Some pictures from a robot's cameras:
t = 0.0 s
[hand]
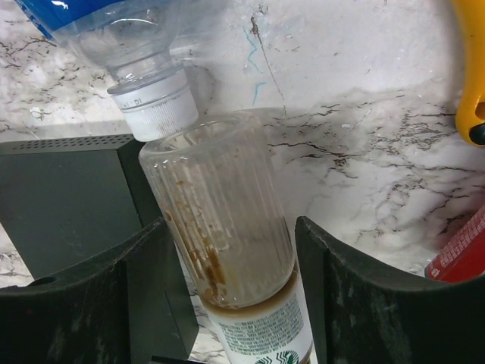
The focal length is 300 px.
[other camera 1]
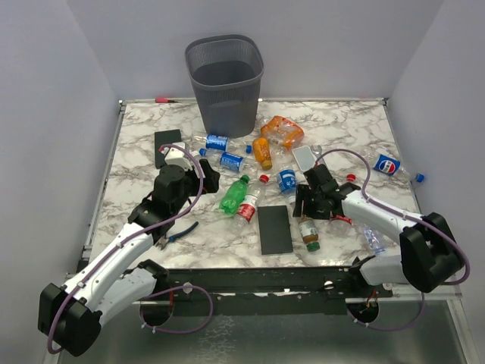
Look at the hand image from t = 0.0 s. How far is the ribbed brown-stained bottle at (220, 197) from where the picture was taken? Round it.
0.11 metres
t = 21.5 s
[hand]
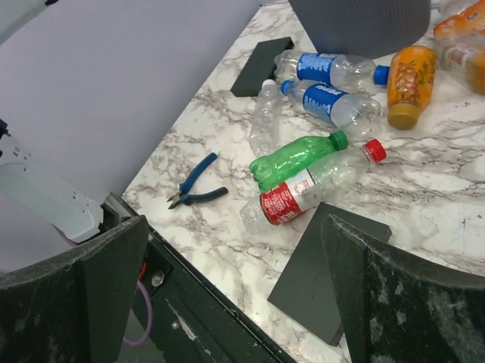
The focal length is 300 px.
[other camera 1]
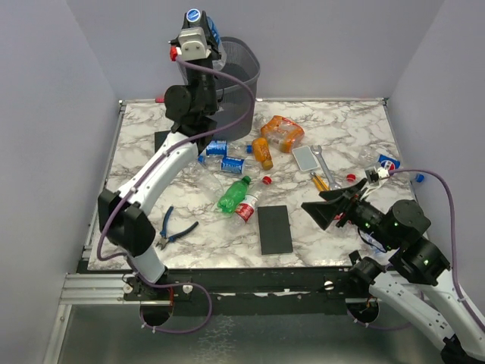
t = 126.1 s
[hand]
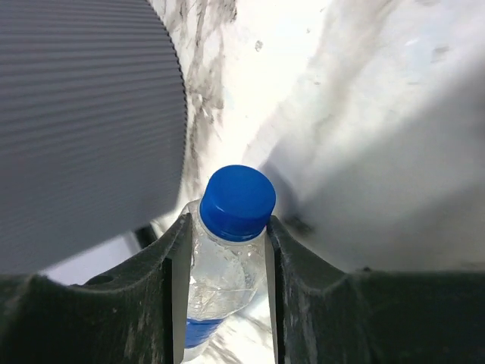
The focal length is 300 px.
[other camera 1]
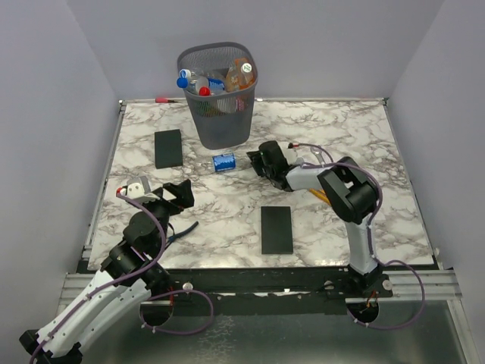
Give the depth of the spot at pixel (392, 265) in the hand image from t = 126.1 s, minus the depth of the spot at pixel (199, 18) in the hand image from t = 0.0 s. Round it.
-0.02 metres
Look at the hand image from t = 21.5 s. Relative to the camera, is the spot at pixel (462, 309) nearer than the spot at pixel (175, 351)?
yes
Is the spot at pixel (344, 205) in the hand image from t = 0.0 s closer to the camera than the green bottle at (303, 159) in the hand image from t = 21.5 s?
yes
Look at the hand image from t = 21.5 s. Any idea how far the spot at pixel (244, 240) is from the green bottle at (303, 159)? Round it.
0.17 metres
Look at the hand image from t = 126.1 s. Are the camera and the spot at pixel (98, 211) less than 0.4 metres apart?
yes
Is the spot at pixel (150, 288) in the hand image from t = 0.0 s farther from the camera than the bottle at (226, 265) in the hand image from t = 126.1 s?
no
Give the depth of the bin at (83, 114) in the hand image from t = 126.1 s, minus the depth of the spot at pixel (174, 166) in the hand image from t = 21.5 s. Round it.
-0.57 metres
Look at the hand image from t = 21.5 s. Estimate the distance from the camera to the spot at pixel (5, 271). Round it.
0.71 metres
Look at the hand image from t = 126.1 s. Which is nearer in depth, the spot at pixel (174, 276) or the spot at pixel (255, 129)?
the spot at pixel (174, 276)
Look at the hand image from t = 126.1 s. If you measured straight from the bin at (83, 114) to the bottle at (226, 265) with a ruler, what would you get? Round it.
0.11 metres
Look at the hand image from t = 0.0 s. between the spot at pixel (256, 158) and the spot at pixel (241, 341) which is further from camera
the spot at pixel (241, 341)
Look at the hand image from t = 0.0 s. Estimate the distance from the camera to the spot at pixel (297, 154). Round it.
0.15 metres
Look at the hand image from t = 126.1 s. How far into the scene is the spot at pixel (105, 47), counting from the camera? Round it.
0.16 metres
